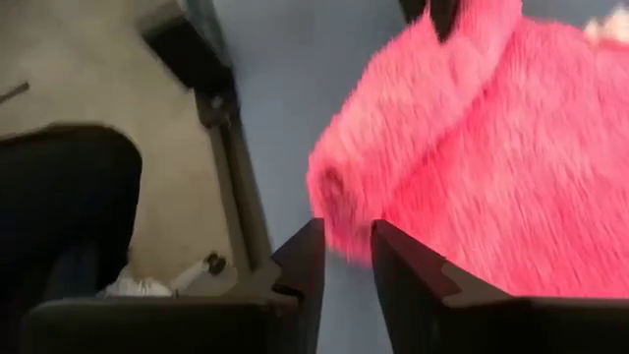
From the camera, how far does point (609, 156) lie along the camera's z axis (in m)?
0.137

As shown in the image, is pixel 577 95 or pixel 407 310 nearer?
pixel 407 310

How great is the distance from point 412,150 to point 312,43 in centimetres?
10.6

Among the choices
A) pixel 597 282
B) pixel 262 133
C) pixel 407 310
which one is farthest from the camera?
pixel 262 133

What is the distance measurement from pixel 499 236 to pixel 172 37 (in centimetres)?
16.6

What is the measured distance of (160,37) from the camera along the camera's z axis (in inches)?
5.48

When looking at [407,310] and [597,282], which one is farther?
[597,282]

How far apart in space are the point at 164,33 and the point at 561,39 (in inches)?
7.63

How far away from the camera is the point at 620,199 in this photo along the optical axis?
0.425 feet

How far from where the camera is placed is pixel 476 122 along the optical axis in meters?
0.154

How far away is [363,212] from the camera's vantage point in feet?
0.410

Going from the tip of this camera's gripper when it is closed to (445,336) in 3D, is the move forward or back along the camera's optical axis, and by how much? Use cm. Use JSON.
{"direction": "back", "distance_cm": 5.2}

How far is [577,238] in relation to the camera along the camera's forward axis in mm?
127

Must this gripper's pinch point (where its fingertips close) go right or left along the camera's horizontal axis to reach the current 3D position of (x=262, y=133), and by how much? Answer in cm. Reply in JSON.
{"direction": "left", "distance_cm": 4.0}

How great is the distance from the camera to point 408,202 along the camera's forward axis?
14.2cm

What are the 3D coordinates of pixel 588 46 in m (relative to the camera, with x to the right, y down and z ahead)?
(0.136, -0.065, 0.157)

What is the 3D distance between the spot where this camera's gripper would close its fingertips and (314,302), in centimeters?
3.6

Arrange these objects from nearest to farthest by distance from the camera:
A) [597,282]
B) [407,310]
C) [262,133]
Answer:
[407,310] < [597,282] < [262,133]

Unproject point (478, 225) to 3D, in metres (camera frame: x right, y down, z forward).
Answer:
(0.069, 0.020, 0.135)

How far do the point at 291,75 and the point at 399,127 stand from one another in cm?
8.6

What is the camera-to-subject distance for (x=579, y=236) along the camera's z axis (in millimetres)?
127

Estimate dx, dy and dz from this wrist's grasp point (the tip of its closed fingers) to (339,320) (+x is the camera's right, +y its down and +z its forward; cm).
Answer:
(0.0, 4.1, 2.4)

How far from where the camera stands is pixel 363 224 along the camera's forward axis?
0.126m

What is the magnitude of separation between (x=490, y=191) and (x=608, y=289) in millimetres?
53

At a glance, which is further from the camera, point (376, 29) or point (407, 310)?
point (376, 29)

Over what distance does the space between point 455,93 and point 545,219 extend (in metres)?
0.066

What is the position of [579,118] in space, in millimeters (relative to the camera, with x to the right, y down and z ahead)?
(123, -27, 146)
